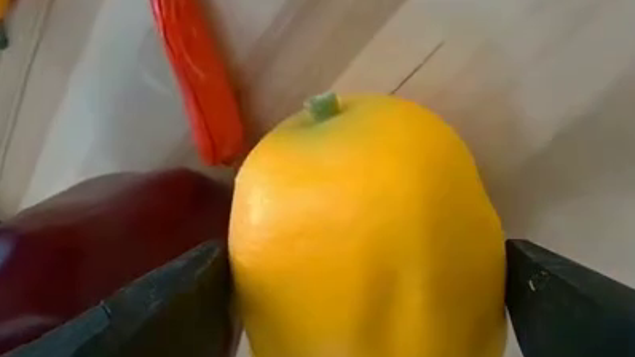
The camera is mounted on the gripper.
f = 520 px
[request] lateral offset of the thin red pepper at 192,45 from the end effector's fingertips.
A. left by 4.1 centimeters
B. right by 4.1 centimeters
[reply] A
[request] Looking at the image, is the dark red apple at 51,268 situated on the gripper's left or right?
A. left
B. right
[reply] A
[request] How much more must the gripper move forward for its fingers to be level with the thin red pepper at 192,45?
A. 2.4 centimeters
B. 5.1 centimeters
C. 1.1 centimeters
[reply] A
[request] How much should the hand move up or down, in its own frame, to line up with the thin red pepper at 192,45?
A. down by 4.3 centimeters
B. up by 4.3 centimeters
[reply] B
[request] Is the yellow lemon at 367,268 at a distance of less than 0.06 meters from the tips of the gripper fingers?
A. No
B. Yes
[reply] B
